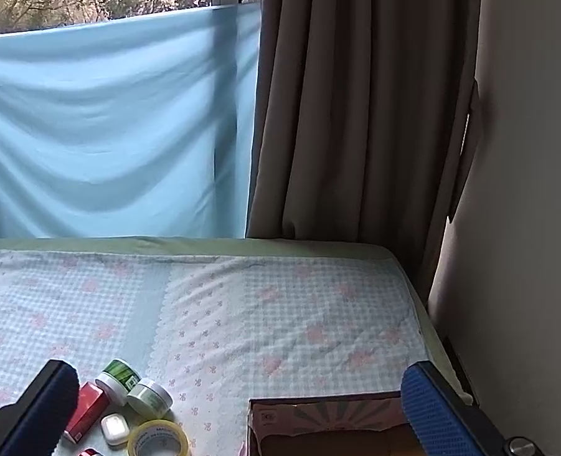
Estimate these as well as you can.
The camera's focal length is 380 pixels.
### Work out how far the surface at (272,213) is from the surface at (272,414).
A: 36.2 centimetres
B: 111.3 centimetres
C: 20.6 centimetres
D: 63.5 centimetres
D: 63.5 centimetres

### Which of these two is further from the camera: the surface at (132,109), the surface at (228,293)?
A: the surface at (228,293)
B: the surface at (132,109)
B: the surface at (132,109)

### Which is the more distant of the surface at (442,339) and the surface at (272,414)?
A: the surface at (272,414)
B: the surface at (442,339)
B: the surface at (442,339)

### What's the camera's distance to the surface at (51,139)?
A: 52.8 centimetres
B: 107.3 centimetres
B: 107.3 centimetres

### How far from the camera would you say the surface at (122,182) is?
A: 238.3 centimetres
B: 117.2 centimetres
B: 117.2 centimetres

### Tell me the distance from the viewpoint to the surface at (272,213).
A: 71.4 centimetres
B: 106.8 centimetres
C: 47.7 centimetres
B: 106.8 centimetres

### Using depth, how far is the surface at (228,293) from the surface at (442,339)?
A: 181.9 centimetres
B: 39.7 centimetres
C: 66.0 centimetres
D: 109.5 centimetres
C: 66.0 centimetres

